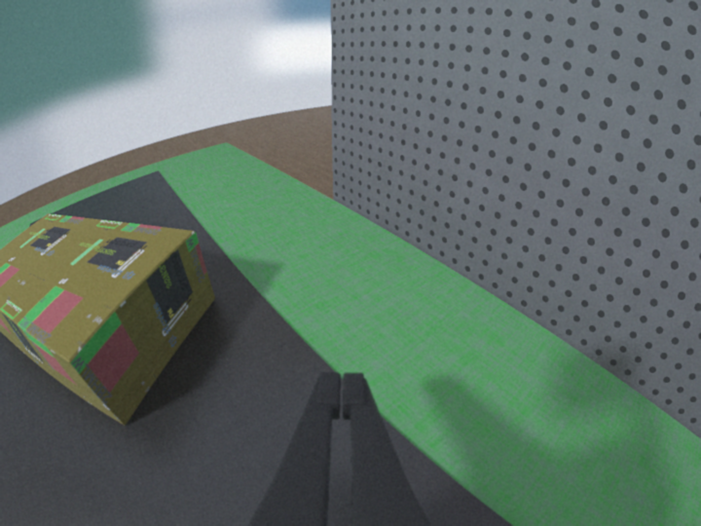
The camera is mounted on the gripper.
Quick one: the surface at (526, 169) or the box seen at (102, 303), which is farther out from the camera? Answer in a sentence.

Of the two, the box seen at (102, 303) and the surface at (526, 169), the farther is the surface at (526, 169).

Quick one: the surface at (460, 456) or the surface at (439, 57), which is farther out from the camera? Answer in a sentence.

Of the two, the surface at (439, 57) and the surface at (460, 456), the farther is the surface at (439, 57).

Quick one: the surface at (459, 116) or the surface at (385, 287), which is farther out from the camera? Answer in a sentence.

Of the two, the surface at (385, 287) and the surface at (459, 116), the farther is the surface at (459, 116).

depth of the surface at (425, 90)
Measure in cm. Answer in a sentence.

The surface at (425, 90) is at a depth of 47.2 cm.

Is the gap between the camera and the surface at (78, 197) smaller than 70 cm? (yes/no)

yes

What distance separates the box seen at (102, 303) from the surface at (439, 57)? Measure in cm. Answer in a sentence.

Measured point to point, the box seen at (102, 303) and the surface at (439, 57) are 51.3 cm apart.

